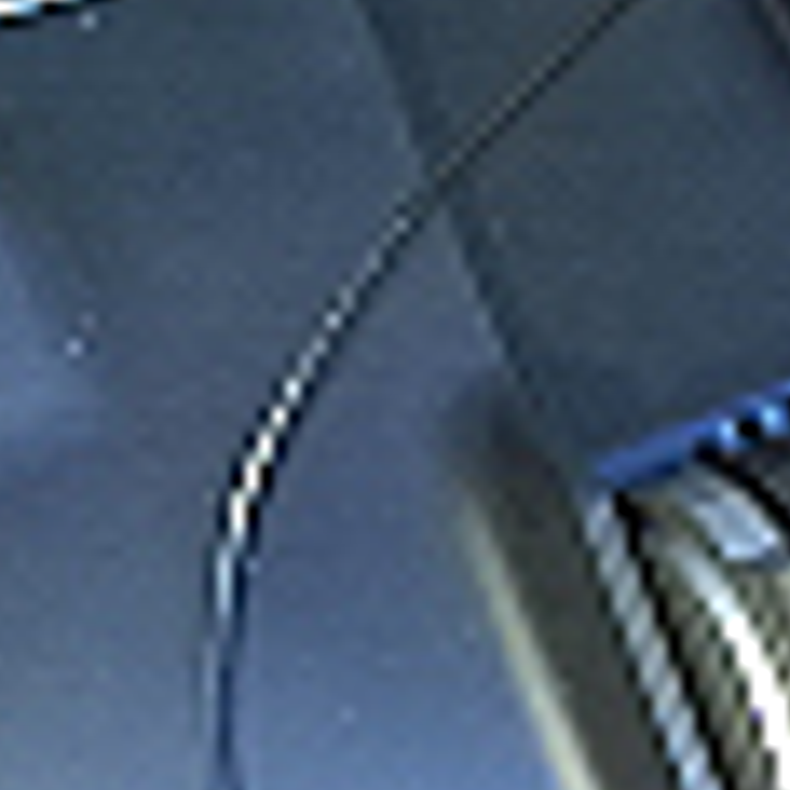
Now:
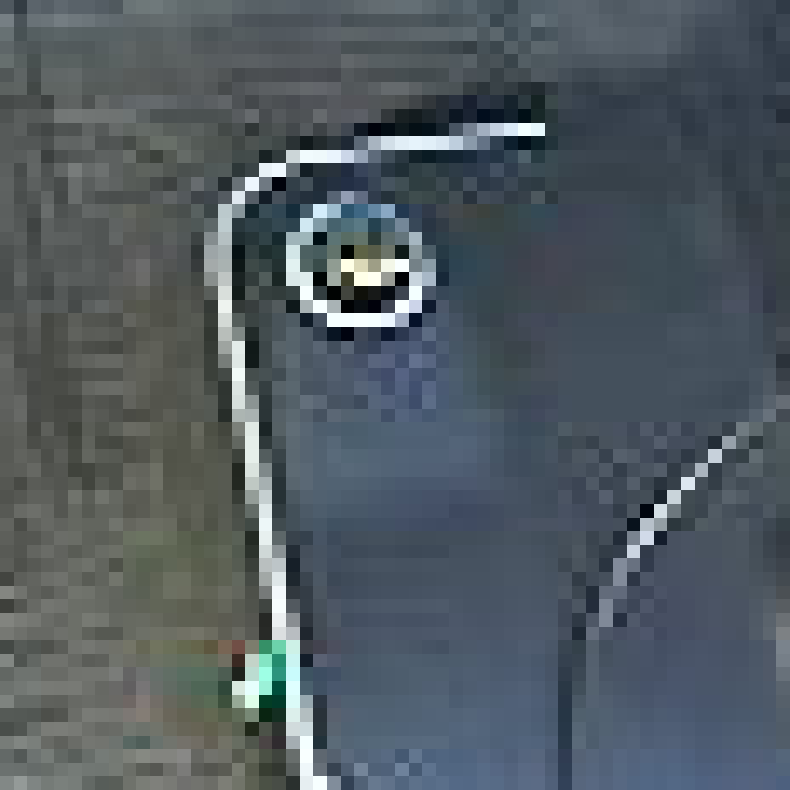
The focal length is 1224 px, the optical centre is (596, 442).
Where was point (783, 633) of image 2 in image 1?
[475, 537]
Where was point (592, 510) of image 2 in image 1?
[215, 433]
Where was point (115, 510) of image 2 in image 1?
out of view
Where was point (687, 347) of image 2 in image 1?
[320, 211]
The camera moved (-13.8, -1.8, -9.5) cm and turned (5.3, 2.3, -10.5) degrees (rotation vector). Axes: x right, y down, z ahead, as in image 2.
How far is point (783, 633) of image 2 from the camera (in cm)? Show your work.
Match in image 1: (475, 537)
Lens distortion: small
With the camera's turn undone = (475, 537) rotated by (-5.3, -2.3, 10.5) degrees = (398, 624)
Parallax in x = 398 - 783 = -385 px
Pixels from centre = 398 - 596 = -198 px
Depth = (focal length * move right - pixels from centre * move ahead) / parallax = (1224 * (-13.8) - (-198) * (-9.5)) / (-385) = (-16891.2 - 1881) / (-385) = -18772.2 / (-385) = 48.8 cm
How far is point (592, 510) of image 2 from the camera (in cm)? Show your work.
Match in image 1: (215, 433)
Lens distortion: small
With the camera's turn undone = (215, 433) rotated by (-5.3, -2.3, 10.5) degrees = (158, 472)
Parallax in x = 158 - 592 = -434 px
Pixels from centre = 158 - 596 = -438 px
Depth = (focal length * move right - pixels from centre * move ahead) / parallax = (1224 * (-13.8) - (-438) * (-9.5)) / (-434) = (-16891.2 - 4161) / (-434) = -21052.2 / (-434) = 48.5 cm
